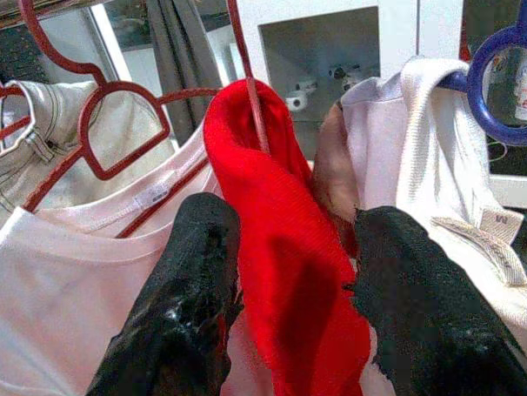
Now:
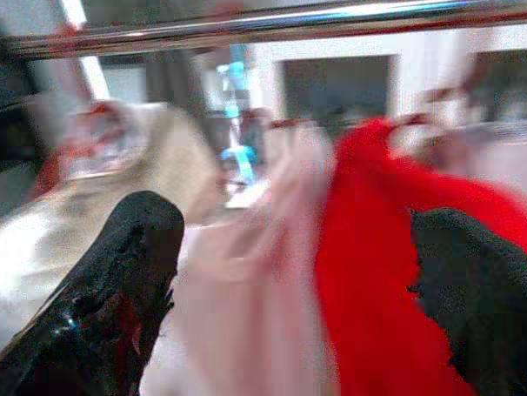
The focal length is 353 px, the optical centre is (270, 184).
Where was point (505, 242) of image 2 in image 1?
on the gripper
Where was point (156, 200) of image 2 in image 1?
on the gripper
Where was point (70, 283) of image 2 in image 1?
on the gripper
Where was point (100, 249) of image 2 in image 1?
on the gripper
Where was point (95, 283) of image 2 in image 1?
on the gripper
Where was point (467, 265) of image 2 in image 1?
on the gripper
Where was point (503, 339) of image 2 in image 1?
on the gripper
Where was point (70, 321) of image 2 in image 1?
on the gripper
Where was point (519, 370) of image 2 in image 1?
on the gripper
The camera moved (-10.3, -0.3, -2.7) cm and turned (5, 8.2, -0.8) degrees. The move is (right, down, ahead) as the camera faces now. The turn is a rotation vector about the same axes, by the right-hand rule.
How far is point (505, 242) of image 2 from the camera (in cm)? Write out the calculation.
Match in image 1: it moves with the camera, so can't triangulate
Estimated depth ≈ 7.3 cm
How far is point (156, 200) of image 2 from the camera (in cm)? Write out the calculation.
Match in image 1: it moves with the camera, so can't triangulate
Estimated depth ≈ 9.3 cm
